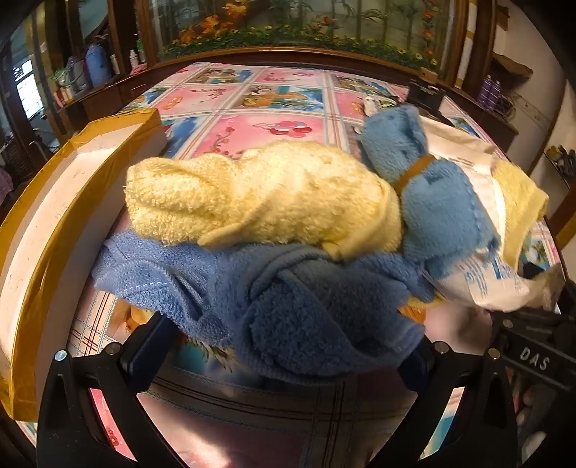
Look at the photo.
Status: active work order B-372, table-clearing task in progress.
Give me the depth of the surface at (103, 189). 12.3cm
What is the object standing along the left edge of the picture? A shallow white box or tray with yellow edges.
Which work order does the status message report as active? B-372
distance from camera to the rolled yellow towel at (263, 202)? 7.3cm
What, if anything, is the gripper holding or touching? The gripper's two fingers appear to be touching the sides of a crumpled blue cloth, although a firm grasp is not certain.
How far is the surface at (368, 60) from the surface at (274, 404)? 133.6cm
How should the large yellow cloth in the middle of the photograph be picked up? Pinch a raised fold and lift gently.
